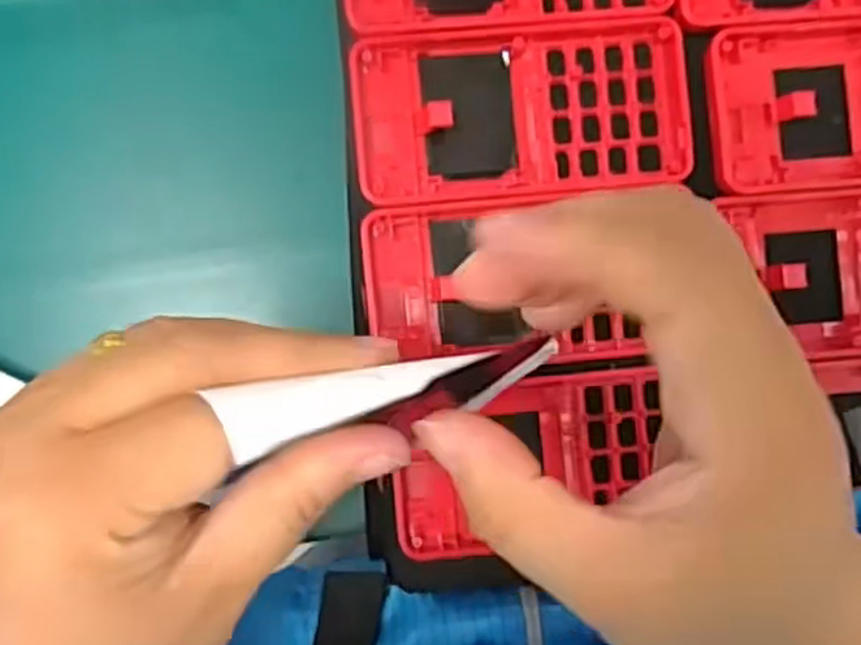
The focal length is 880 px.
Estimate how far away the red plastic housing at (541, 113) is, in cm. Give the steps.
Endpoints: (352, 130), (688, 104)
Actual size ≈ 12.6 cm
Apparent size = √((688 − 352)² + (130 − 104)²) = 337 px
Distance = focal length × actual size ÷ apparent size = 880 × 12.6 ÷ 337 = 32.9 cm
